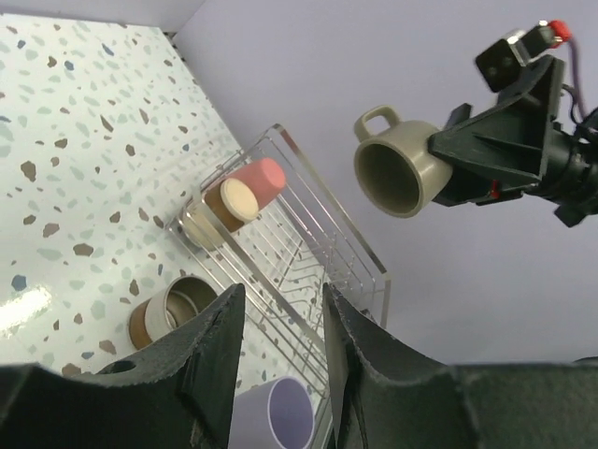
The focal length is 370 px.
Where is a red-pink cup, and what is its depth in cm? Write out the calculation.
Pixel: (263, 175)
Edges: (247, 164), (277, 194)
Apparent size = sqrt((277 - 247)^2 + (194 - 164)^2) = 42 px
True size ≈ 6.1 cm
Distance = focal length * true size / apparent size = 370 * 6.1 / 42 = 53.7 cm
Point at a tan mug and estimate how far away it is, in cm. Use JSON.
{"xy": [399, 175], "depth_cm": 29.5}
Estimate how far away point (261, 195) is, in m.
0.526
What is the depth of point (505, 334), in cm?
76.5
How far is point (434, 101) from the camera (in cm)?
64.7
